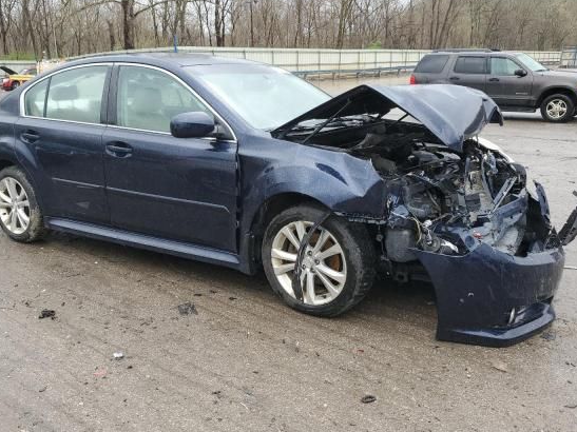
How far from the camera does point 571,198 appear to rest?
6960mm

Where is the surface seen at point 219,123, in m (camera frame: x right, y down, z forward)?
(-0.47, -0.64, 4.00)

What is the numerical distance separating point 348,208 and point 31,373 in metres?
2.03

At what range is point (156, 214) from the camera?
14.1ft

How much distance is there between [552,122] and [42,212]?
44.0 ft

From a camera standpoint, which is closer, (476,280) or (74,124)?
(476,280)

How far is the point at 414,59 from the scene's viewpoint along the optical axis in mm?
42239

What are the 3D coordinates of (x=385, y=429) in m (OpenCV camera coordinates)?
(0.45, 0.99, 2.73)

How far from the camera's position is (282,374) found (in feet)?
10.5

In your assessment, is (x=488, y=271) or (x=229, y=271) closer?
(x=488, y=271)

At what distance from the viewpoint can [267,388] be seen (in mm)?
3072

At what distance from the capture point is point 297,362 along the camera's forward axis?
331 cm

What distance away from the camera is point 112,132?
176 inches

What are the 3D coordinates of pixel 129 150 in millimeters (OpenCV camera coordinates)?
(-1196, -495, 4332)

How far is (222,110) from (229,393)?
1961 mm

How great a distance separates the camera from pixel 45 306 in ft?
13.4

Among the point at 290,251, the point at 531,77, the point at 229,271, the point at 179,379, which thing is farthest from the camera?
the point at 531,77

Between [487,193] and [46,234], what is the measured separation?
3910 mm

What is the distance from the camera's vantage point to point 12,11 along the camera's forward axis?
183 ft

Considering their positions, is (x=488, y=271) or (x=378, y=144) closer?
(x=488, y=271)

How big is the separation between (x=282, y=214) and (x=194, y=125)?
0.83 m

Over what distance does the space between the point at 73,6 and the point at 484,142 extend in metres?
58.1

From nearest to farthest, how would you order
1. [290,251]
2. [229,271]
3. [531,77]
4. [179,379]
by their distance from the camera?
[179,379] → [290,251] → [229,271] → [531,77]
